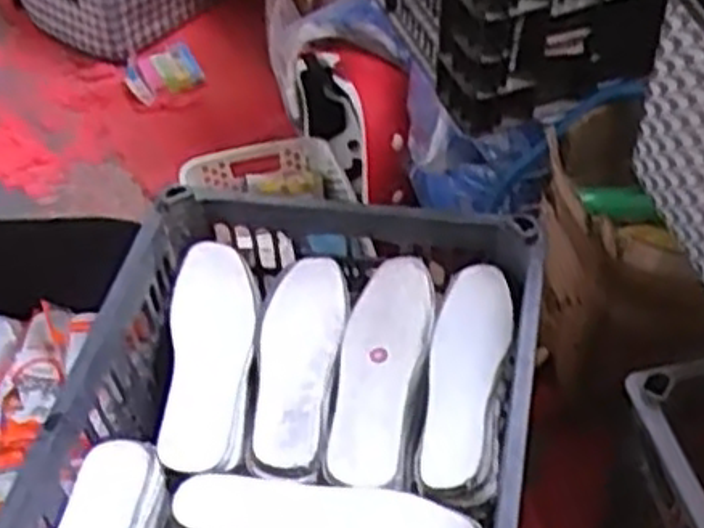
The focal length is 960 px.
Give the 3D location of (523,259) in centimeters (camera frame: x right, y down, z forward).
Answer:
(14.3, -0.3, 80.8)

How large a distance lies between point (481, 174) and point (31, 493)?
0.550 metres

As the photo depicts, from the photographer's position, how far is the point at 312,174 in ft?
4.092

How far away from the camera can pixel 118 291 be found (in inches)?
29.92

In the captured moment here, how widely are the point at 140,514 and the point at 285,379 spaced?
157mm

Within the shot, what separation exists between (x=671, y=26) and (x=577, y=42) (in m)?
0.168

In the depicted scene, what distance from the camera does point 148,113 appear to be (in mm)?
1498

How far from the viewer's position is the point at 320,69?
1.226 metres

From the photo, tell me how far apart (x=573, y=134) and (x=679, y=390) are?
0.303 m

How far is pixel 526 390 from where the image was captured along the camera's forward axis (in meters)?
0.696

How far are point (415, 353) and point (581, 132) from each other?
0.903 feet

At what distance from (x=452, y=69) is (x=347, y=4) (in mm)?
338

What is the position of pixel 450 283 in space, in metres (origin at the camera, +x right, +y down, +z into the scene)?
(0.087, 0.018, 0.849)

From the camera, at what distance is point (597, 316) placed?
34.01 inches

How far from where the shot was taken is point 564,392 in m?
0.939

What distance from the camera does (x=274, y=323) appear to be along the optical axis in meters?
0.838

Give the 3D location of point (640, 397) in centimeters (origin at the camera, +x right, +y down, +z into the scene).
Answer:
(21.1, 9.8, 69.1)

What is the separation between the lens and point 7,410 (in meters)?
1.010
